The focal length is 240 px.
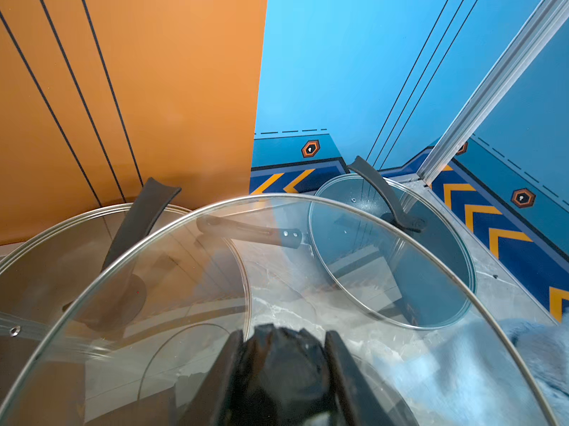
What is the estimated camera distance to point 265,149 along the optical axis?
0.480m

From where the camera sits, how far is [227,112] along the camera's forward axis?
0.392 metres

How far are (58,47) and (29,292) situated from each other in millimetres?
279

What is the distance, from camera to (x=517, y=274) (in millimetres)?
613

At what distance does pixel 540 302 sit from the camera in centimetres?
58.0

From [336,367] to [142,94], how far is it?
38.5 centimetres

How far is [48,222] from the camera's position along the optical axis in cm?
41.0

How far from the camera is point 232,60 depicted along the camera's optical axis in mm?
340

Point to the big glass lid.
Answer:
(276, 288)

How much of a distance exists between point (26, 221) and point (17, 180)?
3.37 inches

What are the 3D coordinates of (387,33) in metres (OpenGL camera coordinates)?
(0.174, 0.286, -0.400)

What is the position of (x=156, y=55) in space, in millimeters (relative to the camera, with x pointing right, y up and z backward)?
(-163, 189, -302)

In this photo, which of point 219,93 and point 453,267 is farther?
point 453,267

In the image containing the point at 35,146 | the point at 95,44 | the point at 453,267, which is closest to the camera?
the point at 95,44

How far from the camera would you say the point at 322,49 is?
1.241ft

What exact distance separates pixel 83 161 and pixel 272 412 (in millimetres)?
439

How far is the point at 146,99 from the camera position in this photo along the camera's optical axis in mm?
334

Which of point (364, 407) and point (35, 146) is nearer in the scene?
point (364, 407)
